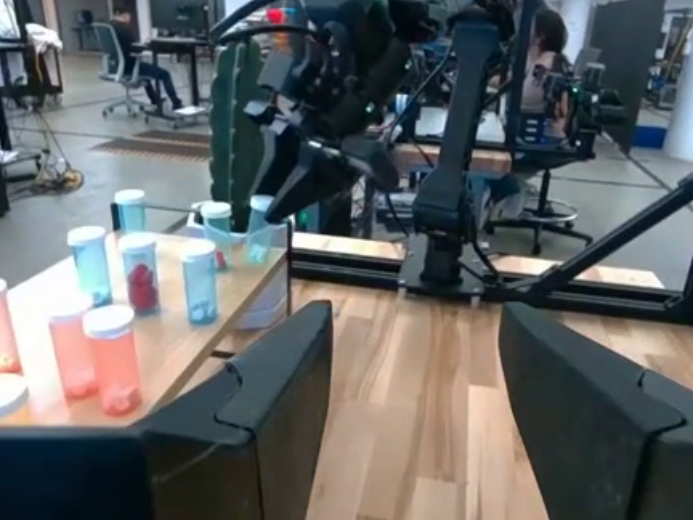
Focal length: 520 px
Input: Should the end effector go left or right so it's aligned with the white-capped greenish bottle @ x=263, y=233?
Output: left
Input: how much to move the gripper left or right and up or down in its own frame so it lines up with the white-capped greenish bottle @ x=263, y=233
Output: left by 4.8 inches, down by 4.5 inches
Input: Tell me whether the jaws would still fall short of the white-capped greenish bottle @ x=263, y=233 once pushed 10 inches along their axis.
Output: yes
